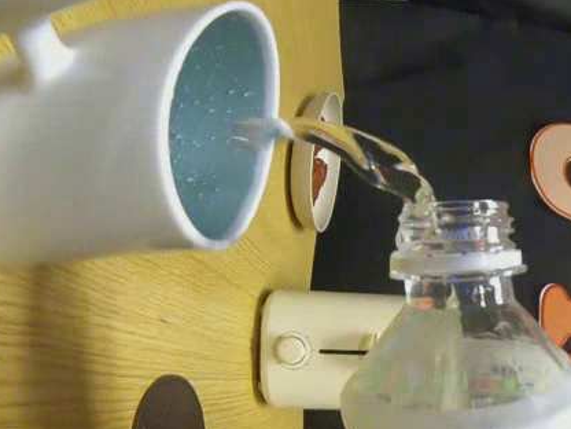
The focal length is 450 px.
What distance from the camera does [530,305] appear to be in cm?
61.0

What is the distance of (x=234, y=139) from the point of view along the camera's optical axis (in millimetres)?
142

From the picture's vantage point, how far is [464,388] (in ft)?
0.239

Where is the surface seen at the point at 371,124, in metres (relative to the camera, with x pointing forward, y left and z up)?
(0.824, -0.145, 0.193)

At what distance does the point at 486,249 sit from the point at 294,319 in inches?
12.54

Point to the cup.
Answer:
(96,138)

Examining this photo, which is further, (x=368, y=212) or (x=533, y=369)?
(x=368, y=212)

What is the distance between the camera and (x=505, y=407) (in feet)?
0.219

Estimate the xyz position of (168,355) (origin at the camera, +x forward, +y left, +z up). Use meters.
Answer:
(0.248, 0.074, -0.085)

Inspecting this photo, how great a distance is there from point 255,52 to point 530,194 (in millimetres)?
722

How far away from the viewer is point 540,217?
686 millimetres

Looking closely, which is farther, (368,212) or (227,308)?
(368,212)

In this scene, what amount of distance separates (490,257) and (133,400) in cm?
19.4

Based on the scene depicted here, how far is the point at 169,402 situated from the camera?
0.237m

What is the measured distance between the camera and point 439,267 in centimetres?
8.9

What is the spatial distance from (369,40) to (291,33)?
21.57 inches

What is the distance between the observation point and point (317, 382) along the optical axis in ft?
1.205
